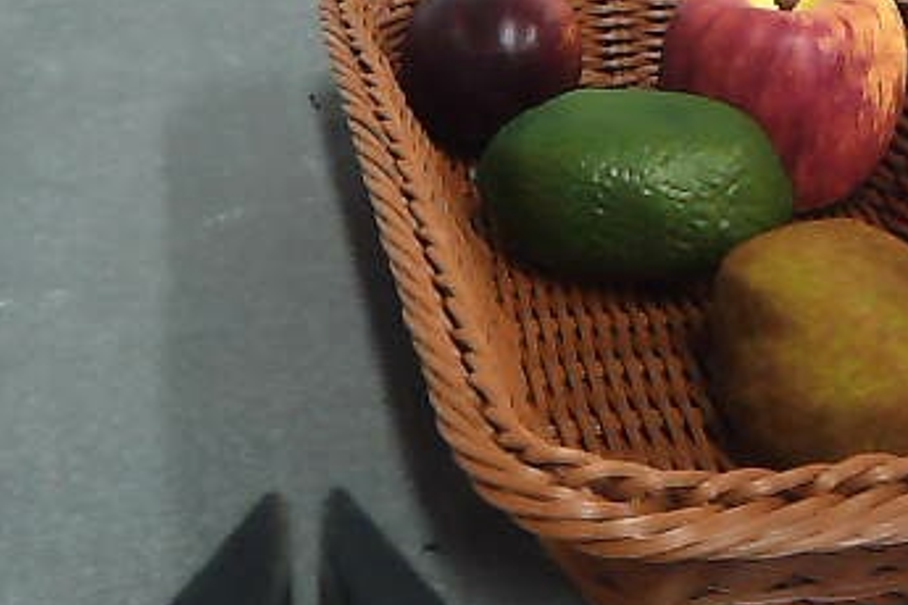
Where would you grab the red-and-yellow apple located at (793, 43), its right or left side, to pull it out toward the nearest side edge of the image?
Right.
Which way, right or left, would the red-and-yellow apple travel in the picture if someone kicked it straight at the green fruit located at (606, 185)?
Left.
To slip past the green fruit located at (606, 185) without contact, should the gripper travel along the left or right part of the frame?
Left.
